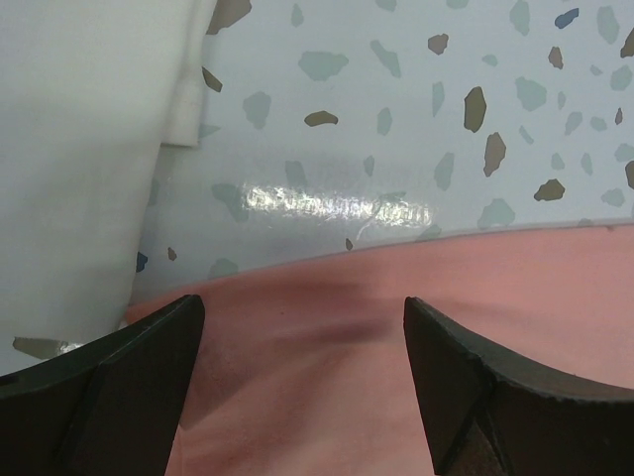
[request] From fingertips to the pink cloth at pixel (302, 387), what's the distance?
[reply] 4 cm
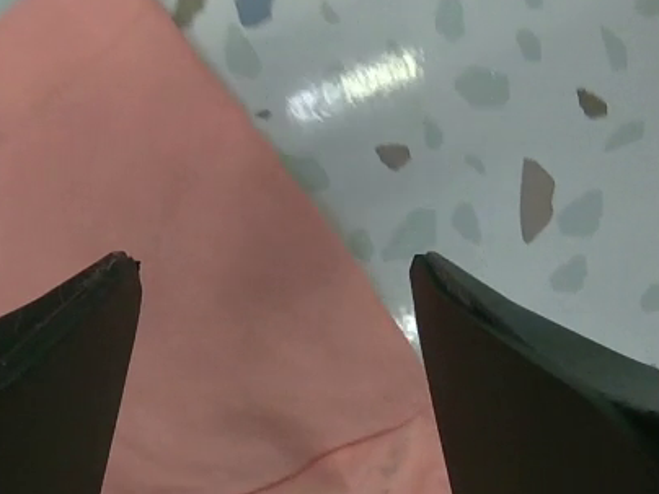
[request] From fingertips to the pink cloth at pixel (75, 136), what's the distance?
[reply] 9 cm
